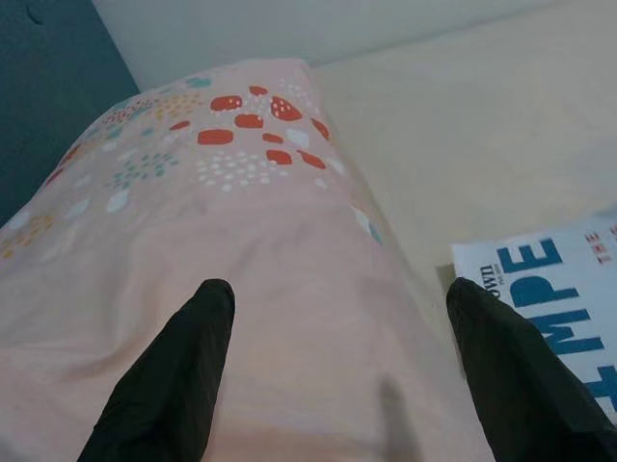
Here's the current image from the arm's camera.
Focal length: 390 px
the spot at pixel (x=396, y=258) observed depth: 34.3 cm.
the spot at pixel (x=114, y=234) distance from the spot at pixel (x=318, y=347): 14.1 cm.
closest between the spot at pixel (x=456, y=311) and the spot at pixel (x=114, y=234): The spot at pixel (x=456, y=311).
